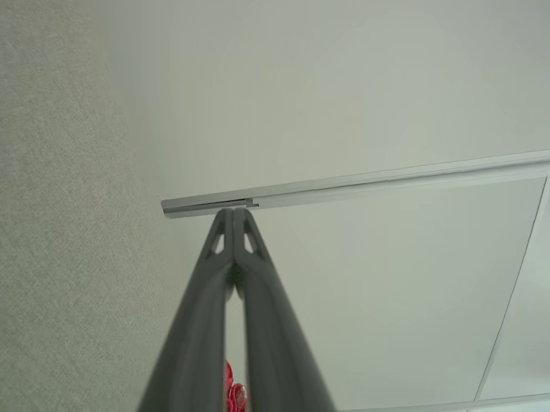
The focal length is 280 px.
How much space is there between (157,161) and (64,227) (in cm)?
53.8

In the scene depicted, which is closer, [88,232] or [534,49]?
[88,232]

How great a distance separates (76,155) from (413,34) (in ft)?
2.230

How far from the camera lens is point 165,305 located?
1.231ft

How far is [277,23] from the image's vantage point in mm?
580

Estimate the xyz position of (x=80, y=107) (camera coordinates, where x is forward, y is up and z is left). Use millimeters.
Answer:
(247, 95, 188)

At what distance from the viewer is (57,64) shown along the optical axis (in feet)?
0.725

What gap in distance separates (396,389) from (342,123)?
40.34 inches

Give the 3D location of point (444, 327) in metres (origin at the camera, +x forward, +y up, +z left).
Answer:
(0.955, -0.385, -0.532)

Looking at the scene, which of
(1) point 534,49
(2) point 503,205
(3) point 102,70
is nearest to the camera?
(3) point 102,70

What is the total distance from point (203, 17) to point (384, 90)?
0.429 m

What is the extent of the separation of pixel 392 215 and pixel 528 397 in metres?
1.087

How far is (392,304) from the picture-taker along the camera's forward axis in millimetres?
901

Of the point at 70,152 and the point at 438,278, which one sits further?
the point at 438,278

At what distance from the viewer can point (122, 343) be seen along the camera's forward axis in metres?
0.262

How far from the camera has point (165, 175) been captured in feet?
2.387

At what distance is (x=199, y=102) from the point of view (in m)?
0.644

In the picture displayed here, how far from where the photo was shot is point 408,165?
747 mm

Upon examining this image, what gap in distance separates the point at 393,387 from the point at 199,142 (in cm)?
112.2

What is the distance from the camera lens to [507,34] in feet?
2.025

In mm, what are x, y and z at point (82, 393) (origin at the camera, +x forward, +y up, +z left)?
(202, -148, 150)

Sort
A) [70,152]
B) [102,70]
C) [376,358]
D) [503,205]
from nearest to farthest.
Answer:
[70,152]
[102,70]
[503,205]
[376,358]

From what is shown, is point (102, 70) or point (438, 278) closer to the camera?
point (102, 70)
